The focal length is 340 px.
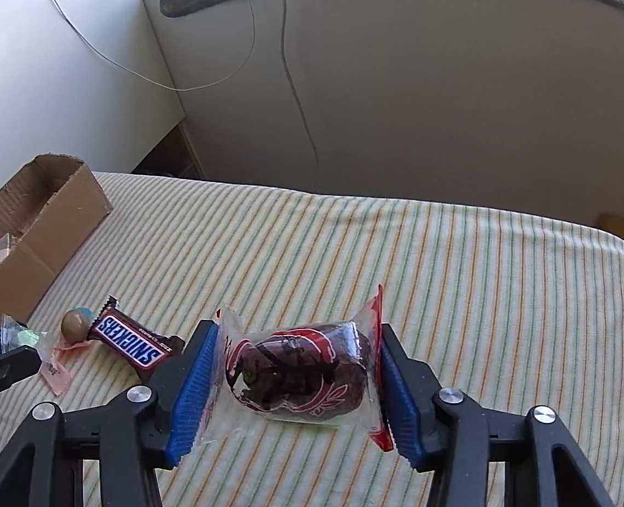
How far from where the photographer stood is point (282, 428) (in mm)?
168

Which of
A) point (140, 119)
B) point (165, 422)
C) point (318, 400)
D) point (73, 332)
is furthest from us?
point (140, 119)

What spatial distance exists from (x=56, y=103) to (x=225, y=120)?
35.9 centimetres

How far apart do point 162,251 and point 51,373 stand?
5.61 inches

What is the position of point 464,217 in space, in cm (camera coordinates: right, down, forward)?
(11.6, -2.6, 23.6)

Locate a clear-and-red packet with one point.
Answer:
[297,375]

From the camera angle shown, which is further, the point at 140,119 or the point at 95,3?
the point at 140,119

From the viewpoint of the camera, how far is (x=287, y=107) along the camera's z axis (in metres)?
0.586

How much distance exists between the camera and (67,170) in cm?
30.5

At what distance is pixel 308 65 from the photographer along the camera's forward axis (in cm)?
50.5

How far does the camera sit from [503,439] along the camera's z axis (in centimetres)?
6.4

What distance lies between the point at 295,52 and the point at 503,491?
1.982 feet

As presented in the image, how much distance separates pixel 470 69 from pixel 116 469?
567mm

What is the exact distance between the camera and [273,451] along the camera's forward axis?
16.0 cm

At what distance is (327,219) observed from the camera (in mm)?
256

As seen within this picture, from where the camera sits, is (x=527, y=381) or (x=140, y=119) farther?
(x=140, y=119)

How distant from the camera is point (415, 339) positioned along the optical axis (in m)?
0.188

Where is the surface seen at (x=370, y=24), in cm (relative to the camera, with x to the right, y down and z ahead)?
(9.4, -34.3, 41.8)
